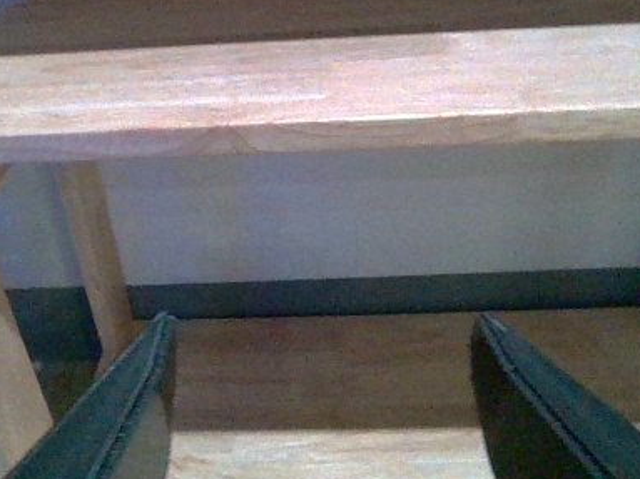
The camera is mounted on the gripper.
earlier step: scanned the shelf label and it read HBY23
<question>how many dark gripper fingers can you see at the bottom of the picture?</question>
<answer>there are two gripper fingers.</answer>
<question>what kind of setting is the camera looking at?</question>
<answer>empty wooden shelves by a wall</answer>
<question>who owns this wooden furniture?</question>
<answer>can't tell from the photo</answer>
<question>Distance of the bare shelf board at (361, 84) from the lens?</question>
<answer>328 mm</answer>
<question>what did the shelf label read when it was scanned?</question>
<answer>HBY23</answer>
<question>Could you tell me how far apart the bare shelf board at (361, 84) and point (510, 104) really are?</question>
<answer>71 mm</answer>
